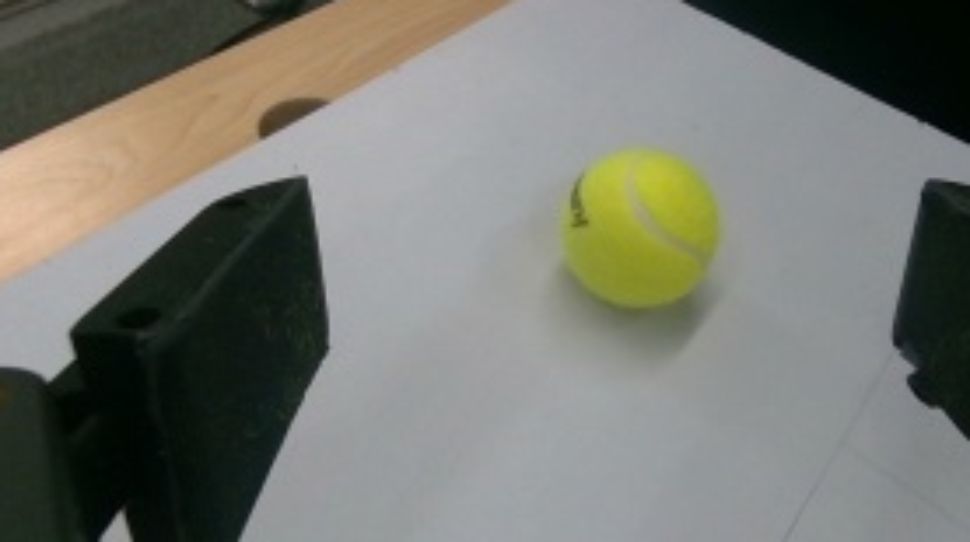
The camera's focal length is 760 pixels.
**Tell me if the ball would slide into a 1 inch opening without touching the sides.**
no

